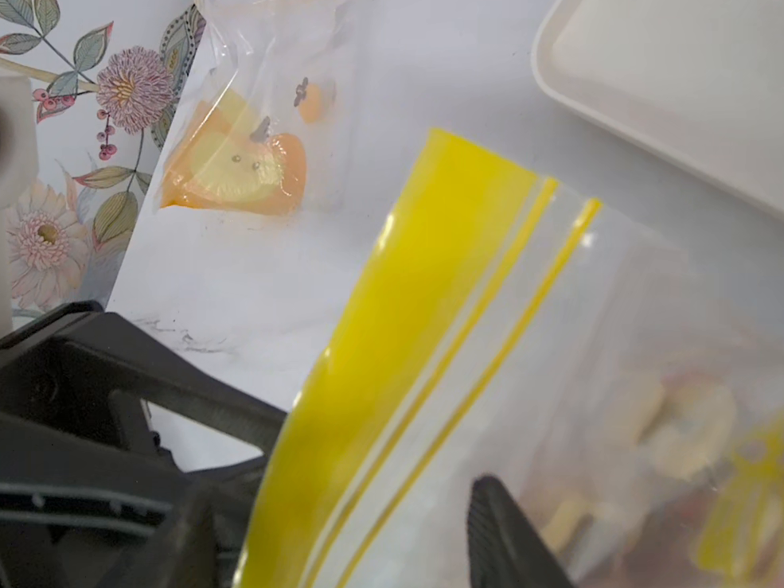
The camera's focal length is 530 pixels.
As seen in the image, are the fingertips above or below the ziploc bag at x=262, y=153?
Below.
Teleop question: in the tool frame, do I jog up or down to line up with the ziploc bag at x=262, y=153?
Down.
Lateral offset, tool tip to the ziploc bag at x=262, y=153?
Left by 5.4 centimetres.
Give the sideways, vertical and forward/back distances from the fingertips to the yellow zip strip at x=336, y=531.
Right by 0.0 centimetres; down by 0.1 centimetres; back by 0.0 centimetres.
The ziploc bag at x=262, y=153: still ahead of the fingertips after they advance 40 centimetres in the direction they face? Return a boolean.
False
